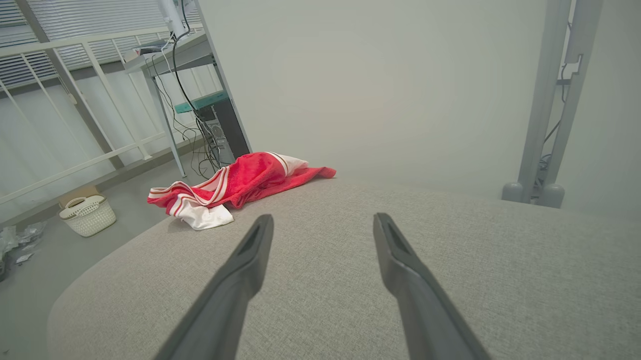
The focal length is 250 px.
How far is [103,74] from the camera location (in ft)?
6.22

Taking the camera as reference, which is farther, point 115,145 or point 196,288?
point 115,145

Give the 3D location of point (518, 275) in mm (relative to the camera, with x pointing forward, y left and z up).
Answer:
(215, -178, -86)

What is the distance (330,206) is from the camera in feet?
1.28

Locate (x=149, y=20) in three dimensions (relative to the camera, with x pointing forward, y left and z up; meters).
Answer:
(2.007, 1.406, 1.327)

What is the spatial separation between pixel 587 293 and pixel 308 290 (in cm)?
23.7

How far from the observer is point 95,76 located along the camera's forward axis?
1.90 meters

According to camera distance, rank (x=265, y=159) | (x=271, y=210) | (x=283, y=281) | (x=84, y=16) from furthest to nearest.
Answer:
(x=84, y=16), (x=265, y=159), (x=271, y=210), (x=283, y=281)

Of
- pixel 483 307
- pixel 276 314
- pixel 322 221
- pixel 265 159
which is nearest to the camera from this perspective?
pixel 483 307

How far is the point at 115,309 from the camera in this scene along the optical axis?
29.6cm

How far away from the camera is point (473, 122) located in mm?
548

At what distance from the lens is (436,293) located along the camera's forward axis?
6.7 cm

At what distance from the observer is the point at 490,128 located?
0.53 meters

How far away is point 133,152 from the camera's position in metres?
2.19

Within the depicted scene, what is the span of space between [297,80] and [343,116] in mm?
190

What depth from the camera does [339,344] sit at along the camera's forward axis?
197 mm

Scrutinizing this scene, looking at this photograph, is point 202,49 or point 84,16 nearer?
point 202,49

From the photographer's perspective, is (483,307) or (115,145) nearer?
(483,307)

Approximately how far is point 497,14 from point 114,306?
758 millimetres

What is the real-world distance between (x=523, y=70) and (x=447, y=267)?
1.475 ft

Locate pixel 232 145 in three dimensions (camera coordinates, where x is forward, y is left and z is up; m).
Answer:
(1.572, 0.545, 0.216)

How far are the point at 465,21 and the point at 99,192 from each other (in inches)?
101.67

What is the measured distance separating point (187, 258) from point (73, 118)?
240.4 cm
